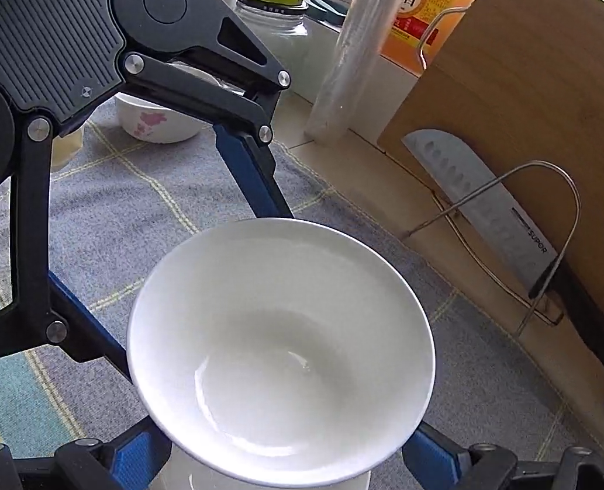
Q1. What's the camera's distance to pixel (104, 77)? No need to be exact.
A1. 12 cm

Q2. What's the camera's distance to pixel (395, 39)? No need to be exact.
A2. 45 cm

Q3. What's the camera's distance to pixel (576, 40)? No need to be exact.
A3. 29 cm

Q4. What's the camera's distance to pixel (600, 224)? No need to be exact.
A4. 30 cm

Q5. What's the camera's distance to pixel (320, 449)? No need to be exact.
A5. 13 cm

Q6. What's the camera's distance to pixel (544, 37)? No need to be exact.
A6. 31 cm

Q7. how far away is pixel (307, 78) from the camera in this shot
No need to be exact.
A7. 54 cm

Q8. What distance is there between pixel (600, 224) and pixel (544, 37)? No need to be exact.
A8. 17 cm

